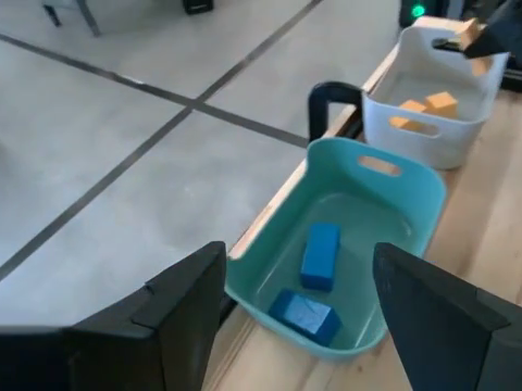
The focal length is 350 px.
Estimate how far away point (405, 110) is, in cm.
39.0
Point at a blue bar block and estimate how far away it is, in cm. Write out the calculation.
Position in the image: (305, 314)
Opposite edges: (276, 297), (336, 332)
Apparent size = √((336 - 276)² + (332 - 297)²) = 69 px
True size ≈ 6.5 cm
Distance from the camera = focal length · true size / apparent size = 350 · 6.5 / 69 = 33.0 cm
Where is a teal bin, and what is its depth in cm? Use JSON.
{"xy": [367, 190], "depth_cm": 39.5}
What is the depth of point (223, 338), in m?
0.34
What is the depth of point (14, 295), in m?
1.37
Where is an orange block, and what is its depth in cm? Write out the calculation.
Position in the image: (442, 103)
Opposite edges: (425, 105), (457, 105)
Apparent size = 457 - 425 = 32 px
True size ≈ 4.0 cm
Distance from the camera = focal length · true size / apparent size = 350 · 4.0 / 32 = 43.8 cm
